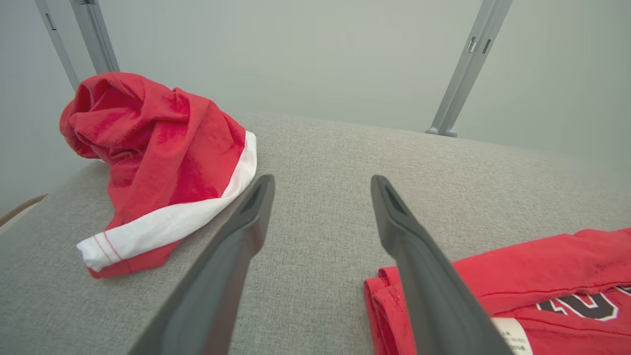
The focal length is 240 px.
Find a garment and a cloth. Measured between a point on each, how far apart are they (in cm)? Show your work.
Garment: at (550, 281), depth ≈ 18.1 cm
Cloth: at (176, 148), depth ≈ 19.1 cm
Gap in the image plane ≈ 31.9 cm
Depth gap = 19.1 - 18.1 = 1.0 cm
Total distance = sqrt(gap in the image plane^2 + depth gap^2) = sqrt(31.9^2 + 1.0^2) = 31.9 cm
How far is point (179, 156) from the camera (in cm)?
19.0
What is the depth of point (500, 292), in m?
0.17
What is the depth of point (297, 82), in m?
0.68
